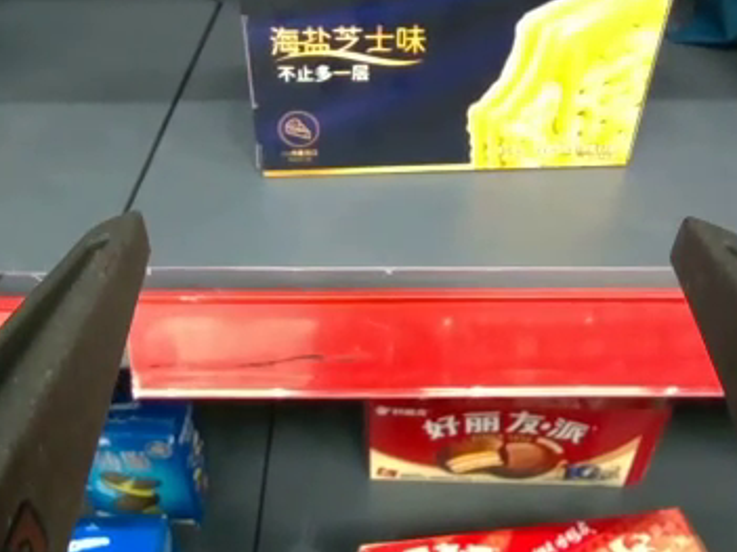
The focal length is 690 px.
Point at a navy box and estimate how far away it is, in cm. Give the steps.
Pixel: (465, 38)
Endpoints: (245, 37), (665, 25)
Apparent size = sqrt((665 - 245)**2 + (37 - 25)**2) = 420 px
Physical size ~ 17.1 cm
Distance from the camera = focal length * physical size / apparent size = 690 * 17.1 / 420 = 28.1 cm
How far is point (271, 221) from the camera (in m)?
0.278
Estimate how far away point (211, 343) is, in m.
0.260
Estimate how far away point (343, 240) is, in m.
0.269
